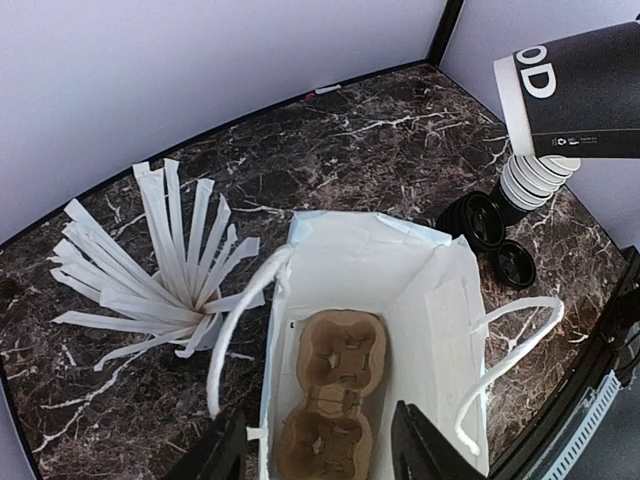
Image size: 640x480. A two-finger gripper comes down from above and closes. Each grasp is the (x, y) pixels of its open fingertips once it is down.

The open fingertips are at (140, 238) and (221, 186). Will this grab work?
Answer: Yes

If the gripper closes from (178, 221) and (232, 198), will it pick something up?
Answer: Yes

